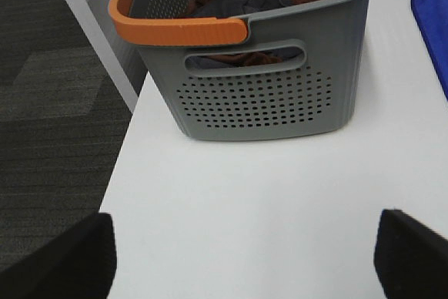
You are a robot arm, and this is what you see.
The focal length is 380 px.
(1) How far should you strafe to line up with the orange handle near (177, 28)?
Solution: Left 5.5 centimetres.
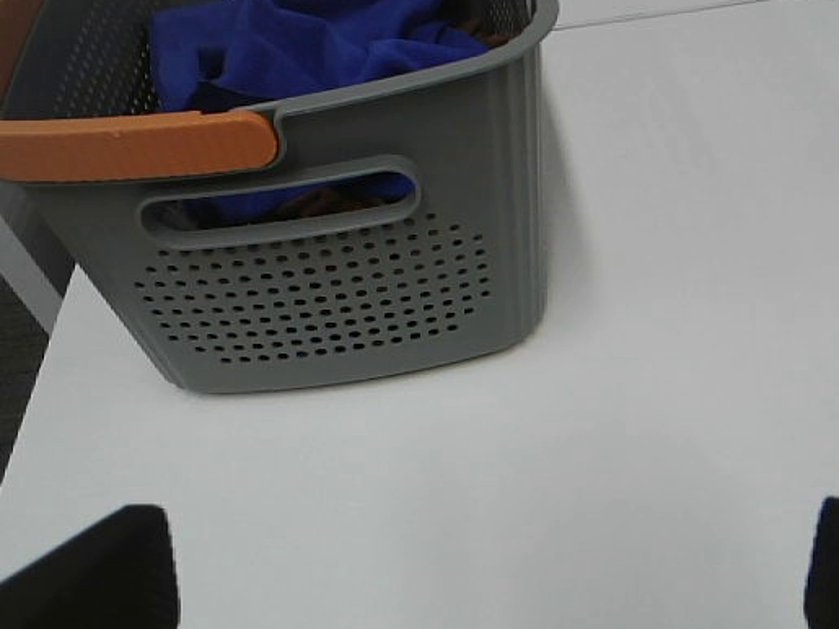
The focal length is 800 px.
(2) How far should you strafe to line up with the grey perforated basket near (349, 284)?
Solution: Left 6.5 centimetres.
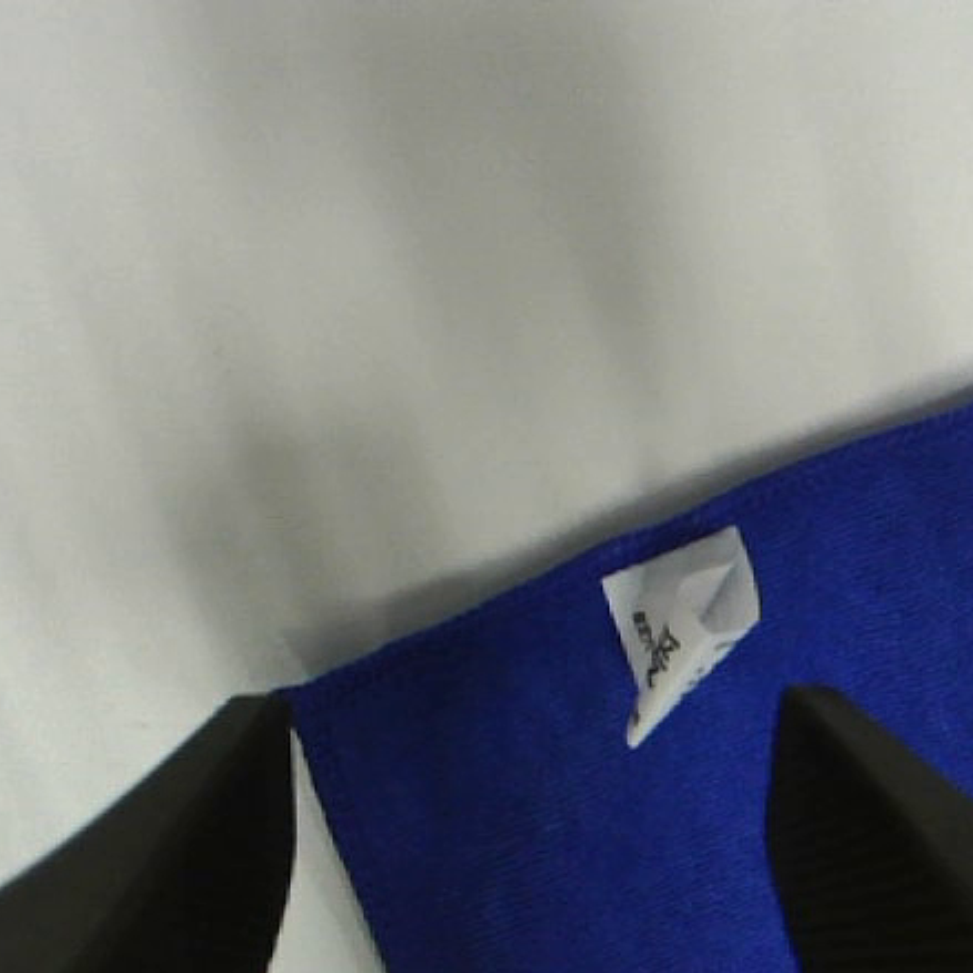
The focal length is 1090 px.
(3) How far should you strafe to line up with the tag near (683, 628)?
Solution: Right 2.5 centimetres.
